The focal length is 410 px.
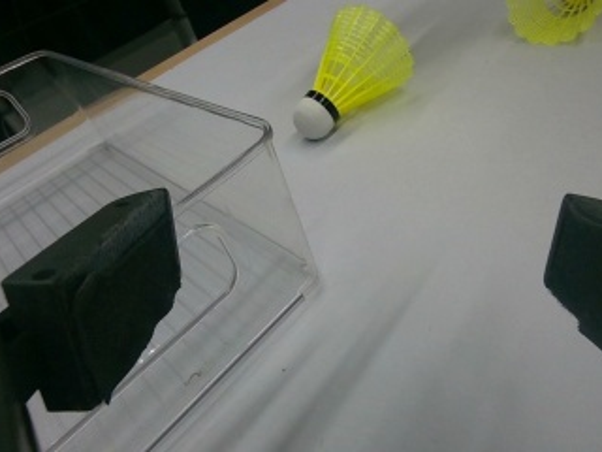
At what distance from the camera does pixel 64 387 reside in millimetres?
68

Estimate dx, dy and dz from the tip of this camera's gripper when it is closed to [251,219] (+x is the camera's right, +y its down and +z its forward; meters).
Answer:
(-0.036, -0.004, 0.032)

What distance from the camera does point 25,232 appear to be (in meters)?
0.280

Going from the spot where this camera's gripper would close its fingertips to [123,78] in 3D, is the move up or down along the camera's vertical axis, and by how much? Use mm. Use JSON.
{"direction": "up", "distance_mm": 75}

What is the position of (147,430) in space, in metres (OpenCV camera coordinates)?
(-0.057, 0.076, 0.157)

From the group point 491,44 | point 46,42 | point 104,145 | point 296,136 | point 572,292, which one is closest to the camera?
point 572,292

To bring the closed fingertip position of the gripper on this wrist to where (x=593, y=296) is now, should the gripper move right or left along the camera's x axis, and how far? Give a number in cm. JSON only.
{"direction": "right", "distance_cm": 3.7}

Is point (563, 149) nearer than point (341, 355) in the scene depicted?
No

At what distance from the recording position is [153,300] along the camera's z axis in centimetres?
8.4

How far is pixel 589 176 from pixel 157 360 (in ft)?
0.707

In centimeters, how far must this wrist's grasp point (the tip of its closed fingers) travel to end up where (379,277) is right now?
7.3

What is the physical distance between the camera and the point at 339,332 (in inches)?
6.47

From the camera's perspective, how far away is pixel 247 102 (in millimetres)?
338

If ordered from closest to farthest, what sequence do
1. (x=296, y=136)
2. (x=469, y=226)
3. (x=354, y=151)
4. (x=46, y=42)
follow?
(x=469, y=226) → (x=354, y=151) → (x=296, y=136) → (x=46, y=42)

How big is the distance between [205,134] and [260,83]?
0.667 ft

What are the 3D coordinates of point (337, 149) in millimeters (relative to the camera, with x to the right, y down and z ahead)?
(23, -48, 256)

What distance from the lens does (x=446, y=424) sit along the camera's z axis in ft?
0.423

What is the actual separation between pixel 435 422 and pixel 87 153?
326 millimetres

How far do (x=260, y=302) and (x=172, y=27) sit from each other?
6.355ft

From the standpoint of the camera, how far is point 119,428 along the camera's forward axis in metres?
0.161

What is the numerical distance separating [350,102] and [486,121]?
0.084 m

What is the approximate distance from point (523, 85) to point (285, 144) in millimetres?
160

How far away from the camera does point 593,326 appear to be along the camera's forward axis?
7.5cm

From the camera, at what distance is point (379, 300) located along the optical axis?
0.170m

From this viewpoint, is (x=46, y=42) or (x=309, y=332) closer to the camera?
(x=309, y=332)

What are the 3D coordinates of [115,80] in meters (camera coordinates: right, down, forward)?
(-0.094, -0.074, 0.214)

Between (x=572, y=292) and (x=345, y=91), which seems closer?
(x=572, y=292)
